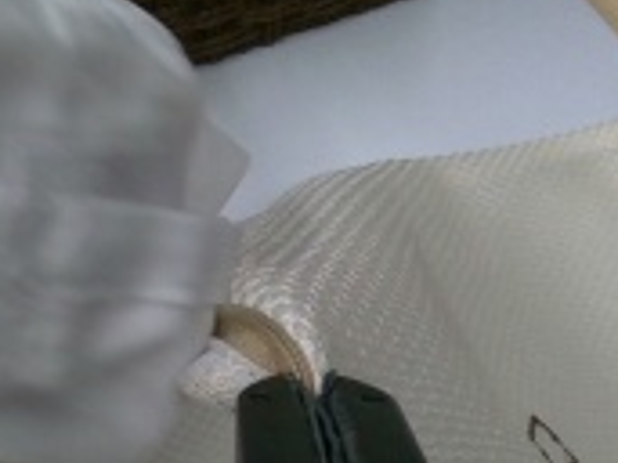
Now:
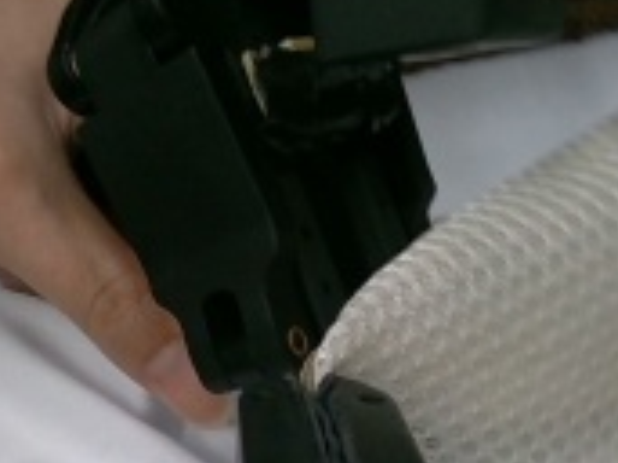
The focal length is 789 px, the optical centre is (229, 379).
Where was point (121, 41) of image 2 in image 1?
out of view
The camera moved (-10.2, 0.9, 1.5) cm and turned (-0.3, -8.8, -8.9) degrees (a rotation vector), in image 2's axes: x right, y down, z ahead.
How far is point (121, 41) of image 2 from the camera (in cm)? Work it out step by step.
Match in image 1: out of view, so can't triangulate
Depth by eye ≈ 13.3 cm
